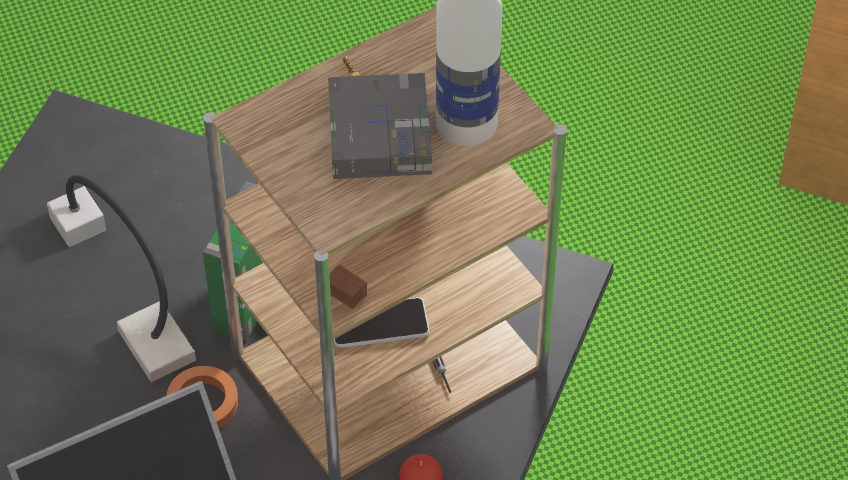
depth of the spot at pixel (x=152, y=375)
352 cm

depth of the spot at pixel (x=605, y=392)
454 cm

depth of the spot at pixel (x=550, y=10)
520 cm

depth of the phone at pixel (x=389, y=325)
334 cm

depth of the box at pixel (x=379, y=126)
302 cm

